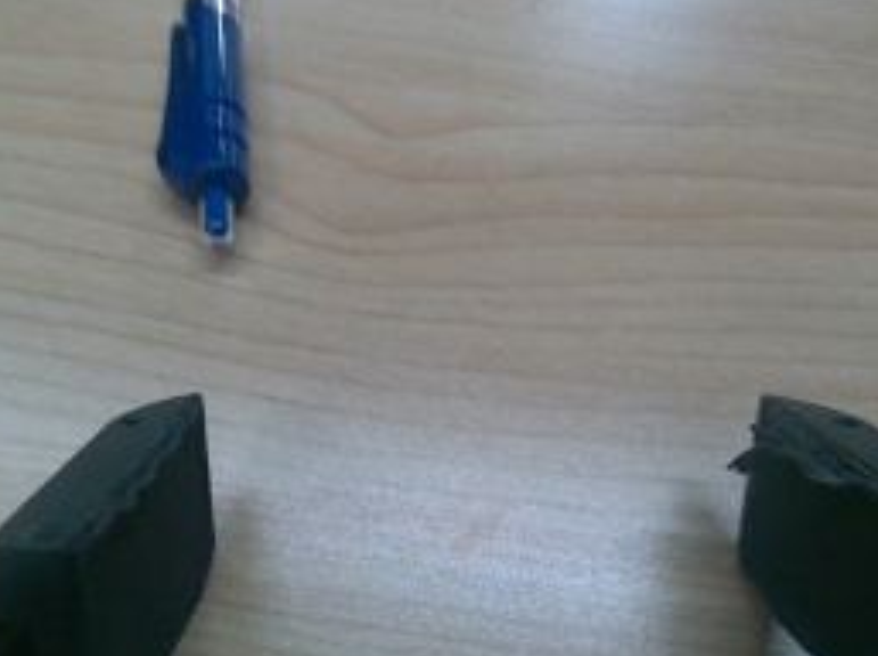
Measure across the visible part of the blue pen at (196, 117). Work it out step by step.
Real size ≈ 1.5 cm
Endpoints: (165, 117), (244, 117)
Apparent size = 244 − 165 = 79 px
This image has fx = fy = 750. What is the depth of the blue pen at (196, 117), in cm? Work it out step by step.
Depth = focal length × real size ÷ apparent size = 750 × 1.5 ÷ 79 = 14.2 cm
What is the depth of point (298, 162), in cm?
14.2
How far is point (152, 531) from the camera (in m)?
0.07
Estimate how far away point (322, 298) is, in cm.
12.8
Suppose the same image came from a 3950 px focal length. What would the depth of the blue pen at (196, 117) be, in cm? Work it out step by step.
Depth = focal length × real size ÷ apparent size = 3950 × 1.5 ÷ 79 = 75.0 cm
